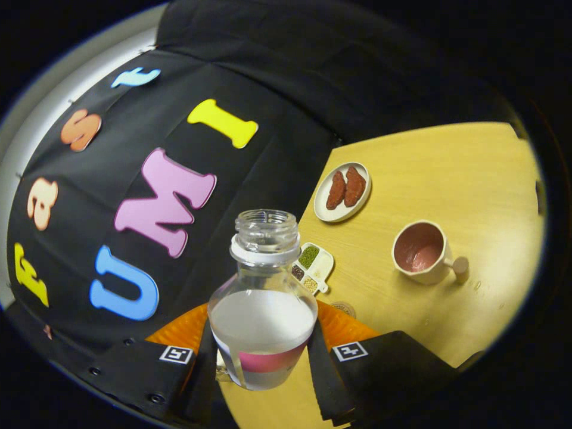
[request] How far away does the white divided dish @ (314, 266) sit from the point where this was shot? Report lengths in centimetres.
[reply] 48.6
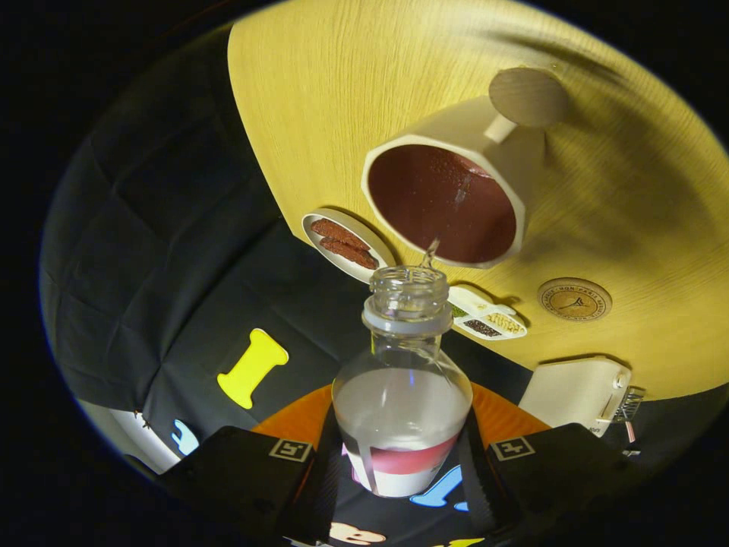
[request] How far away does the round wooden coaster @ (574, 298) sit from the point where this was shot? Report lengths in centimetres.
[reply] 21.7
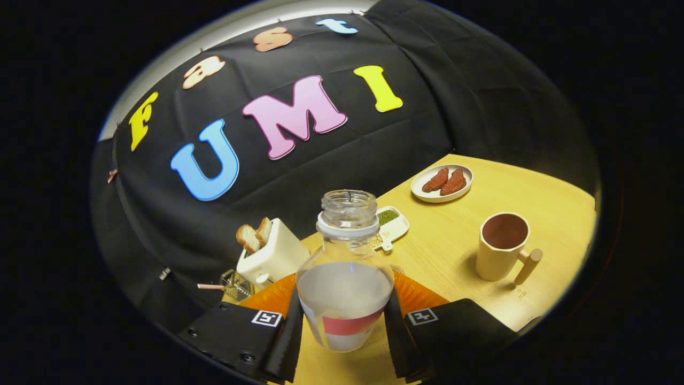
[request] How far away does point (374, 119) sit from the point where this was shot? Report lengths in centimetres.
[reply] 68.7
